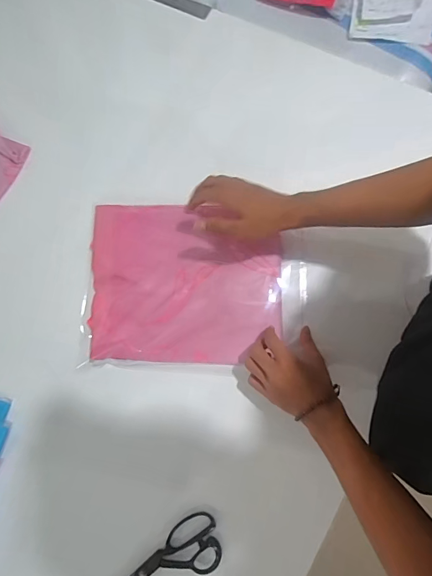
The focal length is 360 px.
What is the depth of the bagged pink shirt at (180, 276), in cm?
60.0
